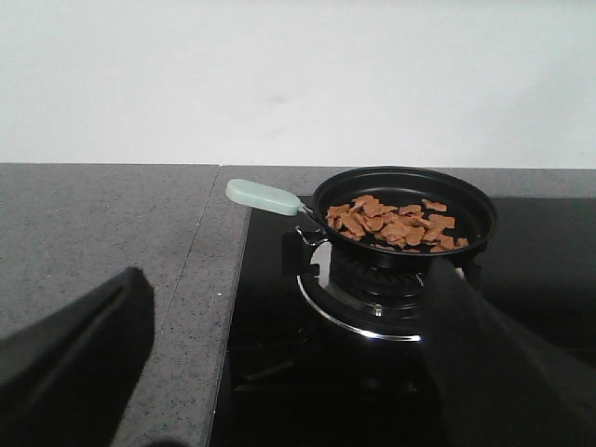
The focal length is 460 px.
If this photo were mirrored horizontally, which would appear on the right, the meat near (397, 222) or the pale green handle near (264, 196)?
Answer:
The pale green handle
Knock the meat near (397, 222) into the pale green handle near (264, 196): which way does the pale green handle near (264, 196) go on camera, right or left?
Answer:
Left
